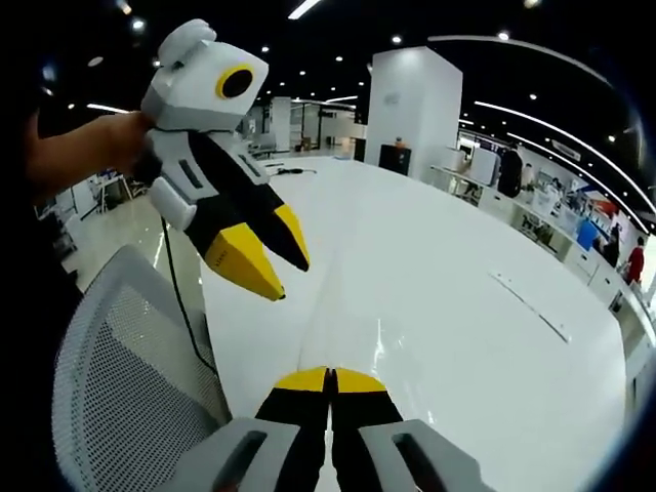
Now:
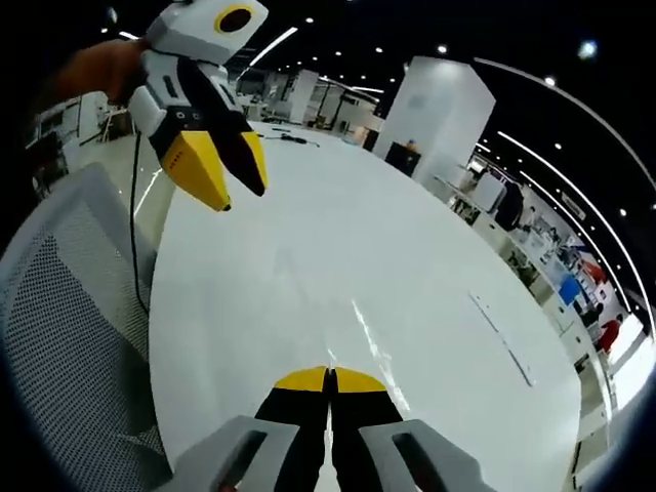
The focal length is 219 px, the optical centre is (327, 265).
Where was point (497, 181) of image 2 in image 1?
[489, 152]
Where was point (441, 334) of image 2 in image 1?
[472, 319]
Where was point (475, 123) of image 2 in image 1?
[450, 102]
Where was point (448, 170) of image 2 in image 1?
[441, 156]
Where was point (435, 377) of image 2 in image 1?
[475, 358]
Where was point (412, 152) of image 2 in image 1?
[402, 149]
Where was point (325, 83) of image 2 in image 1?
[299, 104]
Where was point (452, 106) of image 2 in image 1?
[425, 92]
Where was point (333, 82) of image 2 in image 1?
[307, 101]
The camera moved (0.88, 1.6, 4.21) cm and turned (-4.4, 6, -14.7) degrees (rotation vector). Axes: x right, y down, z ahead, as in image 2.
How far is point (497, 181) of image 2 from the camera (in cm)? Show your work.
In image 1: (489, 152)
Lens distortion: too large to triangulate
Estimated depth ≈ 145.0 cm
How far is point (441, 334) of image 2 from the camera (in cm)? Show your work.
In image 1: (472, 319)
Lens distortion: too large to triangulate
Estimated depth ≈ 31.0 cm
